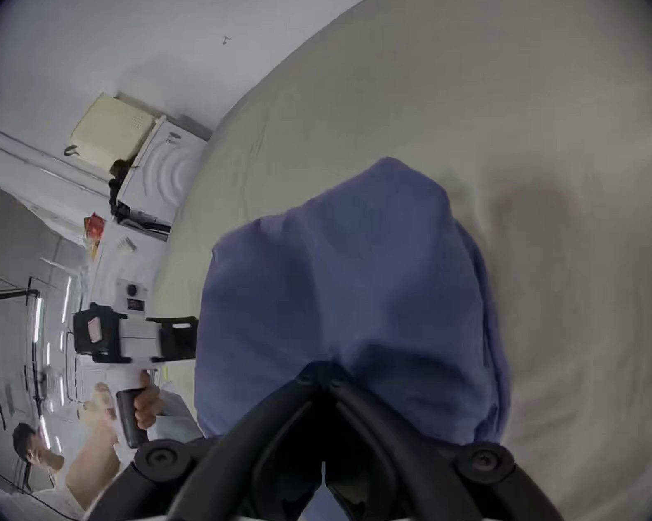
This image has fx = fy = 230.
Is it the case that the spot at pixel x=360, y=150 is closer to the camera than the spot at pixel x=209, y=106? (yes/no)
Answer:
yes
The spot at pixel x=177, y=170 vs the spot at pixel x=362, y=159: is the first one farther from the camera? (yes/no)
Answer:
yes
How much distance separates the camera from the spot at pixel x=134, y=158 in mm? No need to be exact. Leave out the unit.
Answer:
908
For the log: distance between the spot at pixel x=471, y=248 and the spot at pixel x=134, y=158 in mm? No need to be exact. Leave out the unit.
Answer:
1473
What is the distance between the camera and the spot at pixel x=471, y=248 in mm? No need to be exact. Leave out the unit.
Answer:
97
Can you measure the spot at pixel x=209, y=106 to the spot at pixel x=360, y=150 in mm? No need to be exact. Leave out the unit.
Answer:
1381
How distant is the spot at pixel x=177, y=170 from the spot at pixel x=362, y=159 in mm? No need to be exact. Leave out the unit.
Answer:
1296
